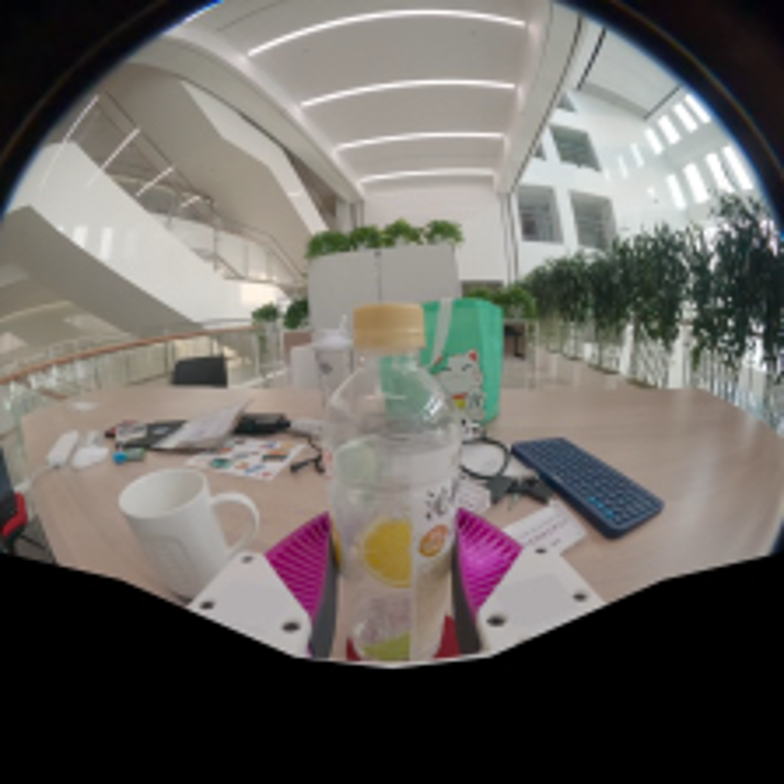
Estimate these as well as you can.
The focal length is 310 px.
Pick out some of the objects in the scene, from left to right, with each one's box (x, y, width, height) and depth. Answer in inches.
1. white mug: [119, 469, 140, 129]; 8.6 in
2. white paper: [158, 399, 94, 49]; 23.3 in
3. black chair: [172, 357, 56, 31]; 64.3 in
4. sticker sheet: [186, 438, 118, 42]; 20.1 in
5. green plant: [252, 304, 28, 18]; 133.6 in
6. green plant: [284, 298, 24, 31]; 134.6 in
7. green plant: [304, 231, 50, 28]; 118.1 in
8. green plant: [350, 224, 35, 24]; 115.6 in
9. green plant: [382, 217, 42, 31]; 112.8 in
10. green bag: [420, 298, 84, 126]; 22.9 in
11. green plant: [424, 220, 42, 25]; 110.0 in
12. green plant: [494, 280, 42, 38]; 110.1 in
13. white paper: [504, 500, 80, 53]; 10.4 in
14. blue keyboard: [511, 438, 154, 101]; 11.0 in

